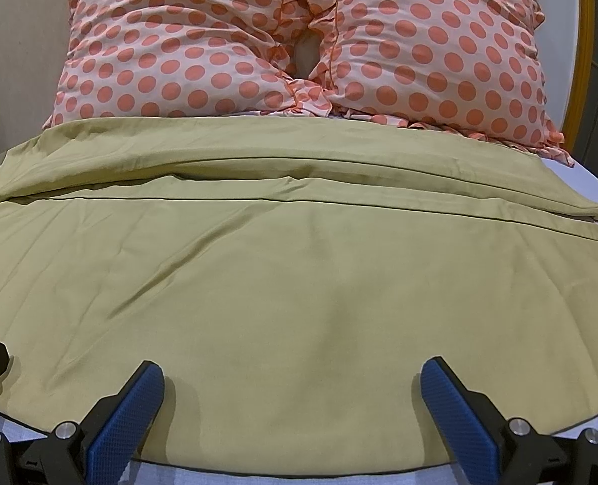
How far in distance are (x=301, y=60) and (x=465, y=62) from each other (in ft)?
0.977

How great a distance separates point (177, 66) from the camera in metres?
0.385

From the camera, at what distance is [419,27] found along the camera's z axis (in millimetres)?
330

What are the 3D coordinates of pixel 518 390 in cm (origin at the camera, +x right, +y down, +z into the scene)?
(9.8, 6.1, 9.9)

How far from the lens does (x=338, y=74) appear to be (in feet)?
1.337

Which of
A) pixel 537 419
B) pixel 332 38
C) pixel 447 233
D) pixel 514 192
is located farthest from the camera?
pixel 332 38

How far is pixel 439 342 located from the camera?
4.87 inches

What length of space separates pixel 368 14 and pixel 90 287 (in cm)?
46.9

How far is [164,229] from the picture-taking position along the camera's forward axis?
19.3 cm

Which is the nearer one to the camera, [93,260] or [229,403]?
[229,403]

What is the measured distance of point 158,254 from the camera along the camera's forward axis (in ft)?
0.573

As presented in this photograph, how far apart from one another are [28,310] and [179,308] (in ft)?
0.357

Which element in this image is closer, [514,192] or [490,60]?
[514,192]

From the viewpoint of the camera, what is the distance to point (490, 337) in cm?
12.4

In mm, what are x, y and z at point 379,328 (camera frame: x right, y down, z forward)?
(36, 38, 131)

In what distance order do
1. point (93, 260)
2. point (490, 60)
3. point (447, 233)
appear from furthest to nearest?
point (490, 60) > point (447, 233) > point (93, 260)

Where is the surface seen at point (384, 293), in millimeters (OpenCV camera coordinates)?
(43, 25, 149)

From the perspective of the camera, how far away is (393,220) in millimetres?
202

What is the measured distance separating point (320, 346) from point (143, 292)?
0.317 ft

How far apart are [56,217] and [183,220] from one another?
0.459ft

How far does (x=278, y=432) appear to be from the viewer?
9.3 centimetres

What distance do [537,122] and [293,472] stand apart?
560mm
